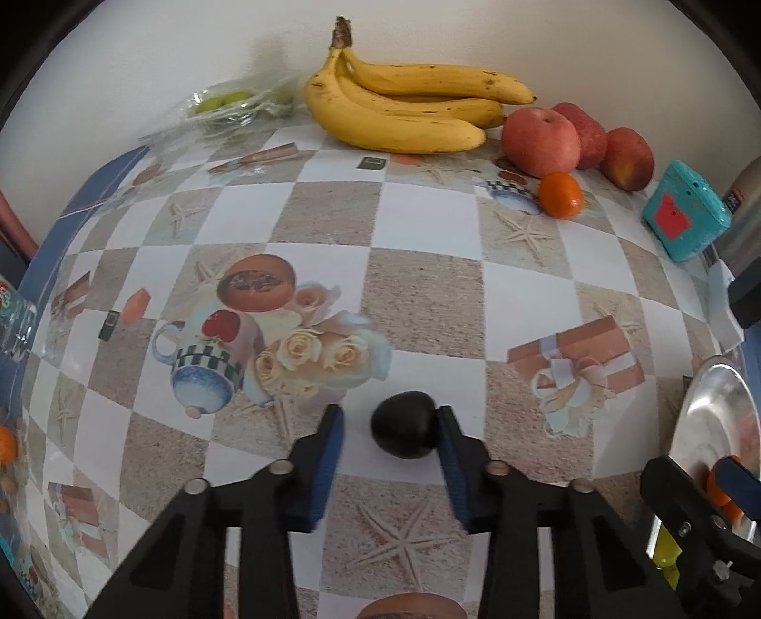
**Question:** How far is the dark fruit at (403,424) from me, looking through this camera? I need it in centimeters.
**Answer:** 10.8 cm.

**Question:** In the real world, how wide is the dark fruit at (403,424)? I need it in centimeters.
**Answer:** 2.6 cm.

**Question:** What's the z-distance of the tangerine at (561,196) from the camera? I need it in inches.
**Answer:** 6.4 in.

